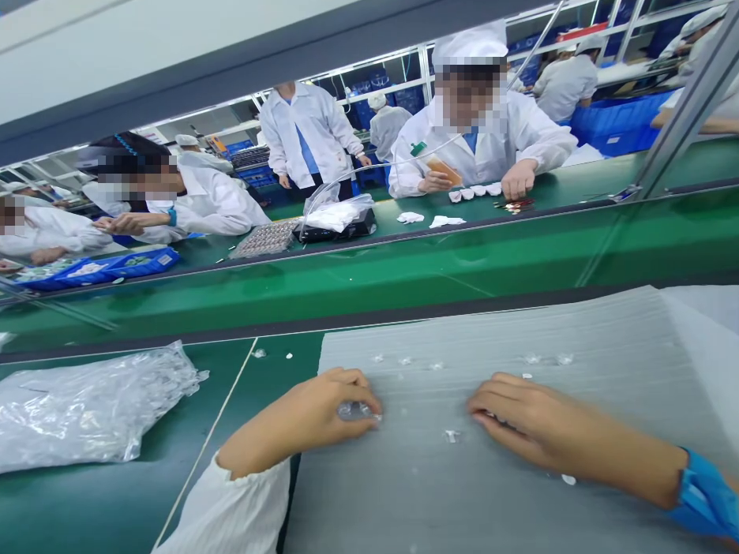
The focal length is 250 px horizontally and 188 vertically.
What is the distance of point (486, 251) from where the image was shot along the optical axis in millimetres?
1100

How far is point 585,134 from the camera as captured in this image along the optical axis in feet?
6.895

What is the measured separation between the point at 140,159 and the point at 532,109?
1279 mm

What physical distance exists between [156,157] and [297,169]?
0.831m

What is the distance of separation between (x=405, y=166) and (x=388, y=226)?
0.382 m

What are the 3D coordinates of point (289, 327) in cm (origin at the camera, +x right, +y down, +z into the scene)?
(-15.8, 13.4, 50.3)

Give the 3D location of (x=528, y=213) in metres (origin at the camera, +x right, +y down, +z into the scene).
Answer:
(0.427, -0.226, 0.638)

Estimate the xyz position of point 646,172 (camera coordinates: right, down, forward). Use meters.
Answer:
(0.618, -0.310, 0.514)

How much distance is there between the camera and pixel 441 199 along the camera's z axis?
2.819 feet

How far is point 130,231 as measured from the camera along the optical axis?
2.852 ft

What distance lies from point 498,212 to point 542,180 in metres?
0.351

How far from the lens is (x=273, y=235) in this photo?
2.936 ft

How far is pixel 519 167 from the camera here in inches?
26.40

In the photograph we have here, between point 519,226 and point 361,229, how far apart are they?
21.22 inches

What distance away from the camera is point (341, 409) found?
34.0 centimetres

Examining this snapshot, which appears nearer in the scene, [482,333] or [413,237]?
[482,333]

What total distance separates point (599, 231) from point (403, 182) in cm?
65.1

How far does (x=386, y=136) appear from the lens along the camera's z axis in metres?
2.493

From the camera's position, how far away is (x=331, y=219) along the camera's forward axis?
746mm
